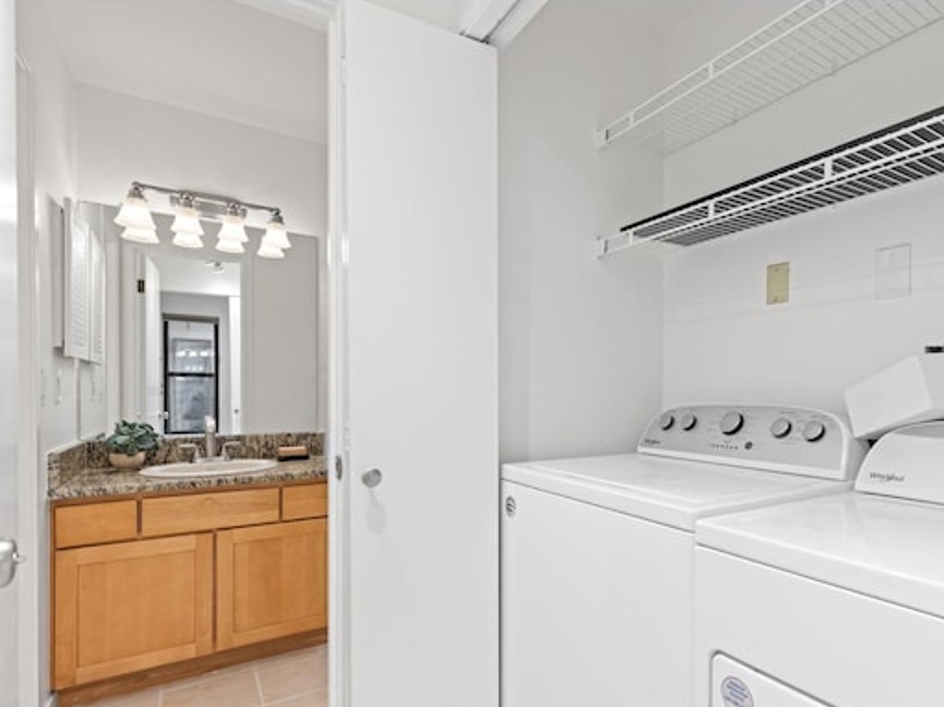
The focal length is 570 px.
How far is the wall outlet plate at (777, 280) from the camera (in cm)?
163.0
